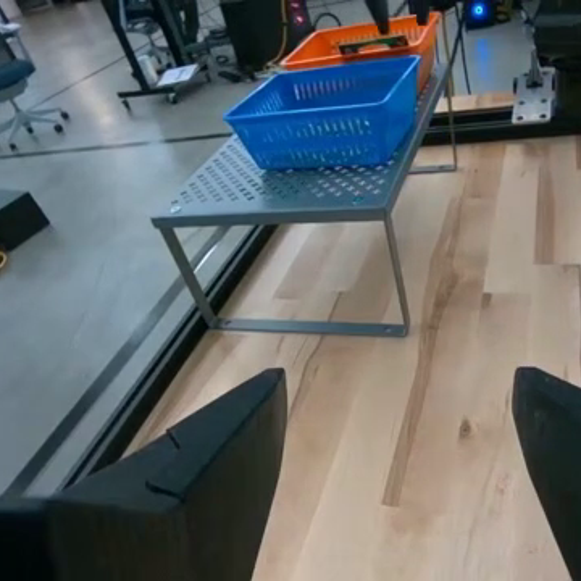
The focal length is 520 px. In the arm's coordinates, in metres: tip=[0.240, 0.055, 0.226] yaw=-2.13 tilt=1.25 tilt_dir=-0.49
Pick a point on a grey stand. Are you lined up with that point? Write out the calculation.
Grey stand: at (234, 194)
Spot straight below the gripper: below the image
Error right in the image ≈ -0.143 m
Error up in the image ≈ 0.336 m
Image right, in the arm's axes = (cos(yaw), sin(yaw)) = (cos(-2.13), sin(-2.13)) = (-0.531, -0.848)
Image up, in the arm's axes = (-sin(yaw), cos(yaw)) = (0.848, -0.531)
Move = error right * image right + error up * image up = -0.143 * (-0.531, -0.848) + 0.336 * (0.848, -0.531) = (0.361, -0.057) m
New position = tip + move = (0.240, 0.055) + (0.361, -0.057) = (0.601, -0.002) m
Distance to move = sqrt(0.361^2 + (-0.057)^2) = 0.365 m
Lined up (within 0.02 m)? 0.365 >= 0.02, so no
